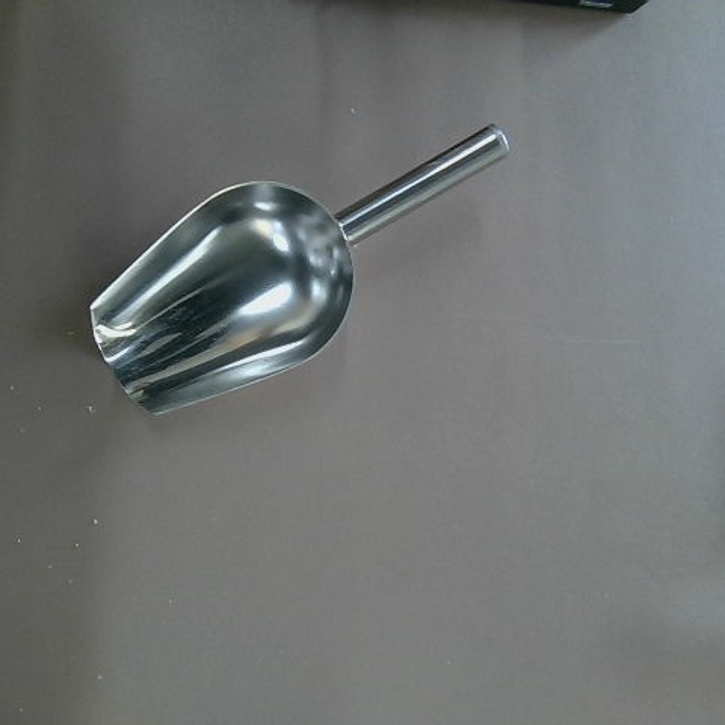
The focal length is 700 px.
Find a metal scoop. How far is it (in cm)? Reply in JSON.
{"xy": [233, 302], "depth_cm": 36.6}
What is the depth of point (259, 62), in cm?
39.6
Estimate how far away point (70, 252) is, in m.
0.39
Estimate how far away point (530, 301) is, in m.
0.41
